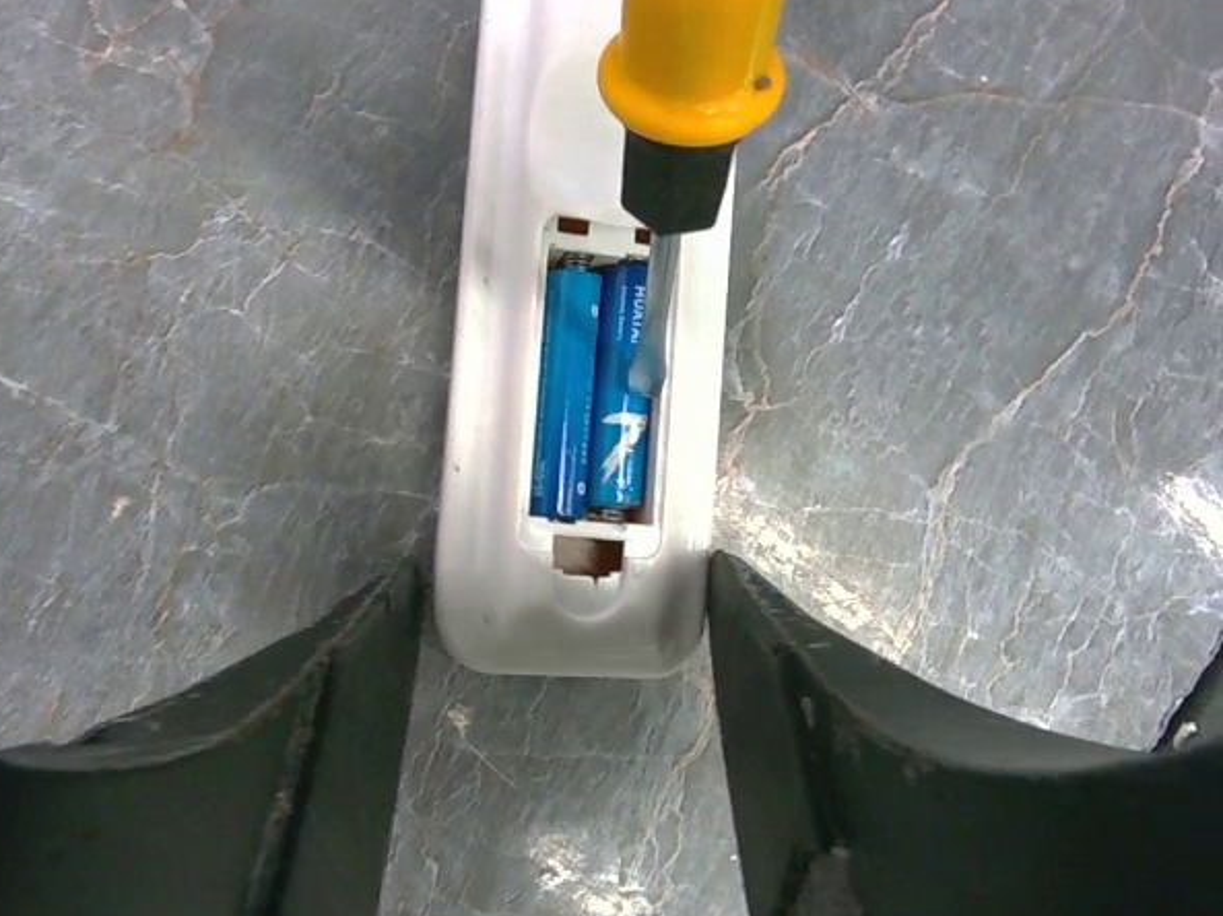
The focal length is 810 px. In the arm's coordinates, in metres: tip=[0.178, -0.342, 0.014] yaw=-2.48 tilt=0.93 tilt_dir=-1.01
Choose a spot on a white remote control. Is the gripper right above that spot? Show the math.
White remote control: pixel (566, 624)
Where the gripper would land: (563, 582)
Error right in the image ≈ -0.001 m
Error up in the image ≈ -0.005 m
Image right, in the arm's axes = (cos(yaw), sin(yaw)) = (cos(-2.48), sin(-2.48)) = (-0.789, -0.614)
Image up, in the arm's axes = (-sin(yaw), cos(yaw)) = (0.614, -0.789)
Move = error right × image right + error up × image up = -0.001 × (-0.789, -0.614) + (-0.005) × (0.614, -0.789) = (-0.002, 0.005) m
New position = tip + move = (0.178, -0.342) + (-0.002, 0.005) = (0.176, -0.337) m
Distance to move = √((-0.002)² + 0.005²) = 0.005 m
Lined up (within 0.02 m)? 0.005 < 0.02, so yes
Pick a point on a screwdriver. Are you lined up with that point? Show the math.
Screwdriver: pixel (693, 73)
Where the gripper would land: (563, 582)
Error right in the image ≈ 0.005 m
Error up in the image ≈ 0.055 m
Image right, in the arm's axes = (cos(yaw), sin(yaw)) = (cos(-2.48), sin(-2.48)) = (-0.789, -0.614)
Image up, in the arm's axes = (-sin(yaw), cos(yaw)) = (0.614, -0.789)
Move = error right × image right + error up × image up = 0.005 × (-0.789, -0.614) + 0.055 × (0.614, -0.789) = (0.030, -0.046) m
New position = tip + move = (0.178, -0.342) + (0.030, -0.046) = (0.208, -0.388) m
Distance to move = √(0.030² + (-0.046)²) = 0.055 m
Lined up (within 0.02 m)? 0.055 ≥ 0.02, so no
